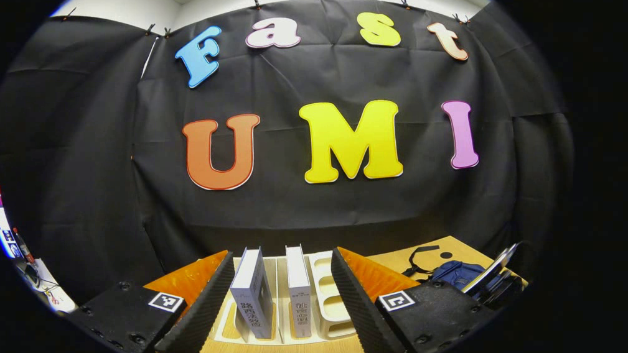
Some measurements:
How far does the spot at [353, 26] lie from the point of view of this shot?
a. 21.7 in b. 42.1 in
a
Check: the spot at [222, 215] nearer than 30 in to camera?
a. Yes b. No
a
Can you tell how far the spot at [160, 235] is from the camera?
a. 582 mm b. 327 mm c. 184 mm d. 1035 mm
a
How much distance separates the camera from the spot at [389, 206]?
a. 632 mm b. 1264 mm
a
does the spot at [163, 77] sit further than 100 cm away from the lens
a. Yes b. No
b
